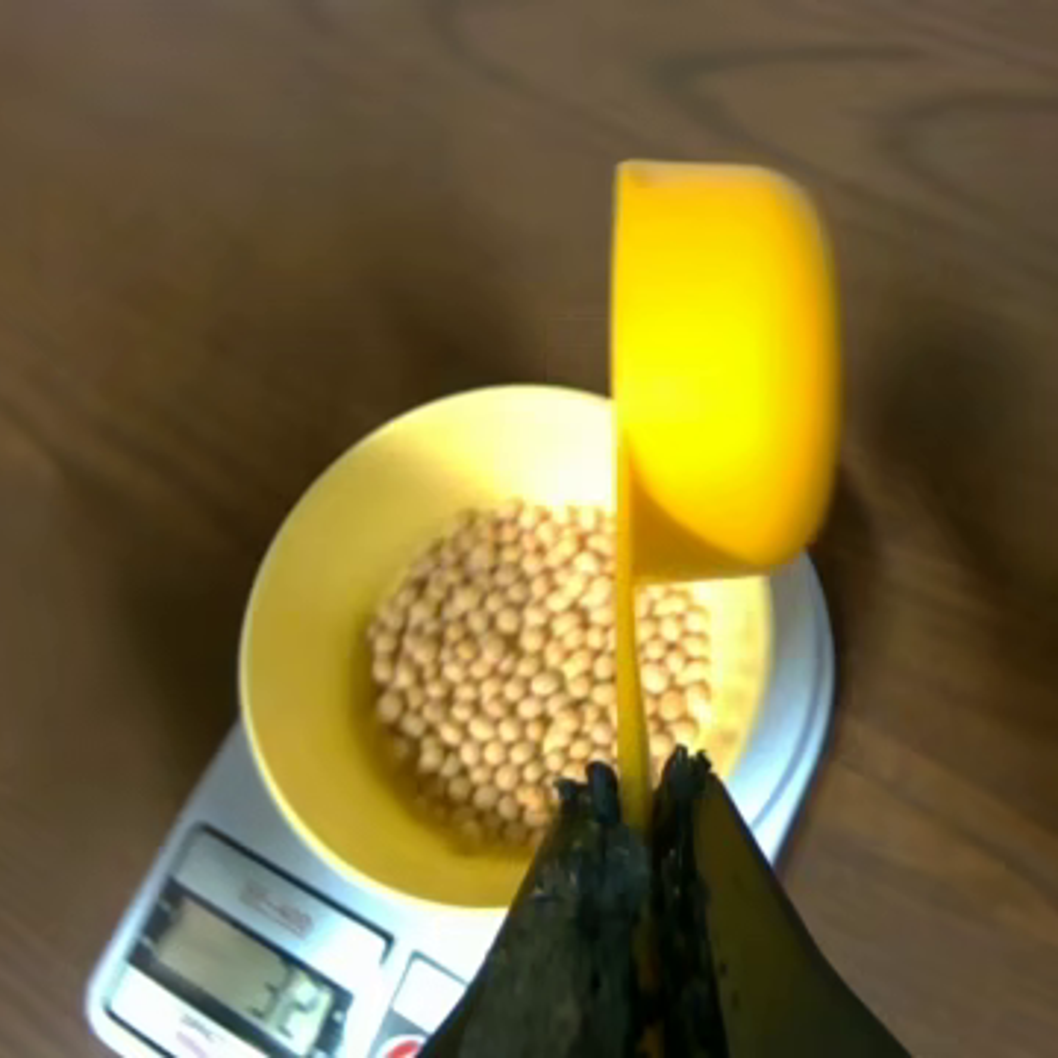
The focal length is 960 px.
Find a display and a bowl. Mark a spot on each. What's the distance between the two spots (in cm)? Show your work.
Display: pixel (207, 950), depth ~ 25.6 cm
Bowl: pixel (501, 442), depth ~ 23.9 cm
Offset in the image plane ~ 15.9 cm
Depth offset = 25.6 - 23.9 = 1.7 cm
Straight-line distance = sqrt(offset in the image plane**2 + depth offset**2) = sqrt(15.9**2 + 1.7**2) = 16.0 cm
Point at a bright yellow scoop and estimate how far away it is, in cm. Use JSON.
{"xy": [724, 304], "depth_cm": 11.2}
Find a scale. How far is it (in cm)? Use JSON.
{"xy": [265, 965], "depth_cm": 25.2}
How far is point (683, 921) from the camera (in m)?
0.071
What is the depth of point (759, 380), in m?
0.111
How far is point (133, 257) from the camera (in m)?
0.375
